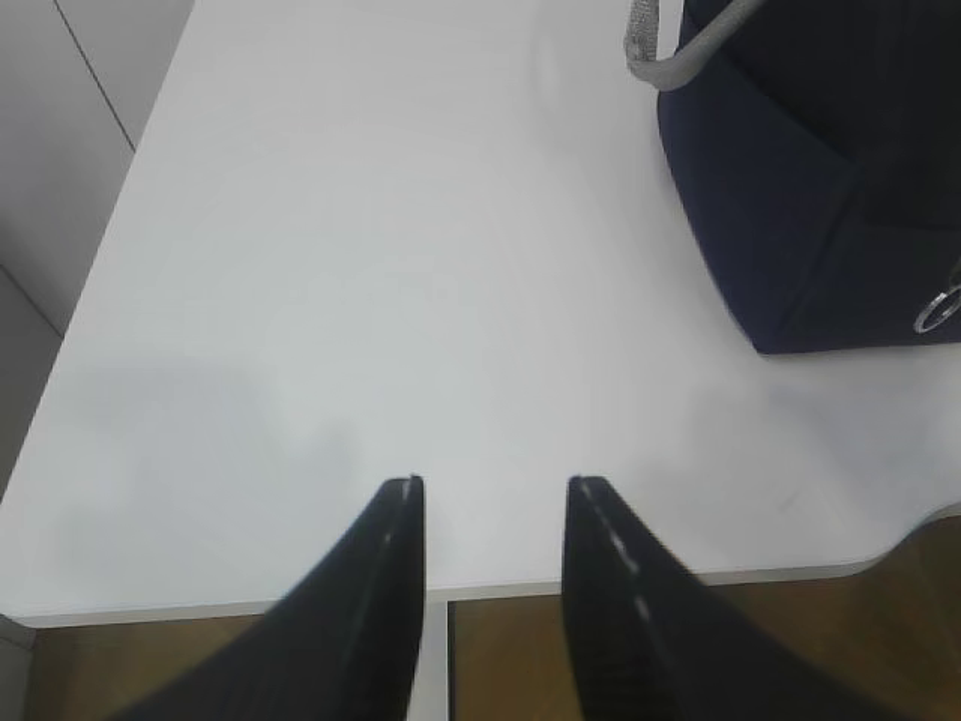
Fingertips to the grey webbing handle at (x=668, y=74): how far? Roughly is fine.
It measures 12 inches.

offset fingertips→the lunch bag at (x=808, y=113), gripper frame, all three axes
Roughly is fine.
The fingertips need to go 5 inches right, 2 inches up and 9 inches forward.

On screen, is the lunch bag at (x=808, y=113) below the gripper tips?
No.

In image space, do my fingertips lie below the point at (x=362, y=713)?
No.

